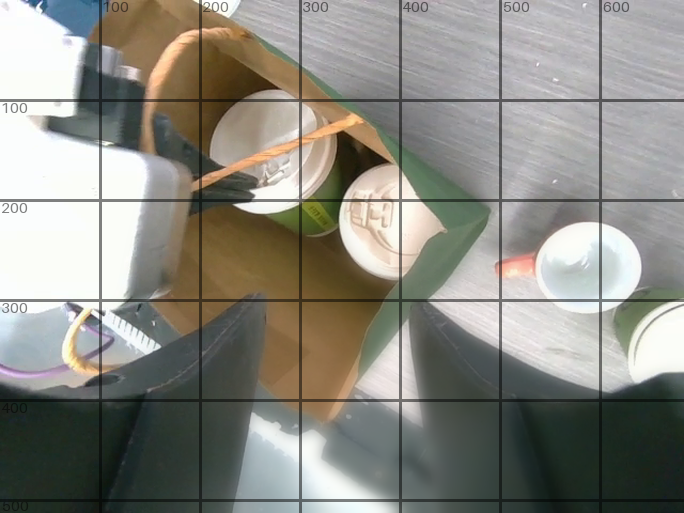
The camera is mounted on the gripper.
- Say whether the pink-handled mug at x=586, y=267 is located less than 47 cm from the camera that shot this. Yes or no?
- Yes
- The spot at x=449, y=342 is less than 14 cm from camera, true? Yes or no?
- Yes
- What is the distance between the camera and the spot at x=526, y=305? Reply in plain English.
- The spot at x=526, y=305 is at a depth of 40.7 cm.
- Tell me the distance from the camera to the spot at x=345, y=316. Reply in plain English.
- The depth at the spot at x=345, y=316 is 31.0 cm.
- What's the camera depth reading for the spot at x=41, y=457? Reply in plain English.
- The depth at the spot at x=41, y=457 is 4.5 cm.
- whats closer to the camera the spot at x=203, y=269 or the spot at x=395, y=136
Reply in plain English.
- Measured from the camera, the closer of the spot at x=203, y=269 and the spot at x=395, y=136 is the spot at x=203, y=269.
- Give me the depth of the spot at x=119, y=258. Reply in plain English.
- The spot at x=119, y=258 sits 10.4 cm from the camera.
